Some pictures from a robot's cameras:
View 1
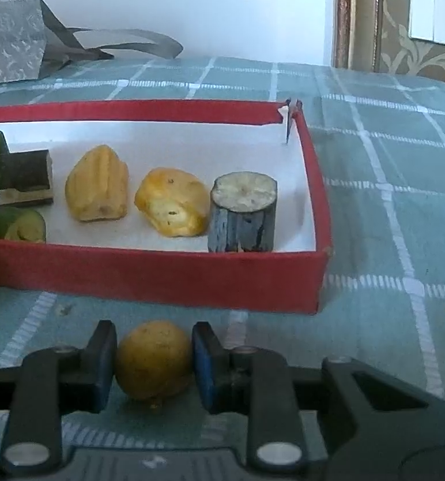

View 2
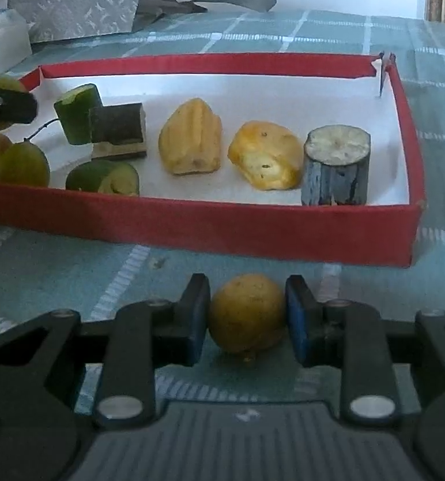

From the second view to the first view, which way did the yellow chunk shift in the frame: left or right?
Left

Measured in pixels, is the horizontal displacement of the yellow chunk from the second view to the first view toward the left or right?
Left

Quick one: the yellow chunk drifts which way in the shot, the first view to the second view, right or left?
Right

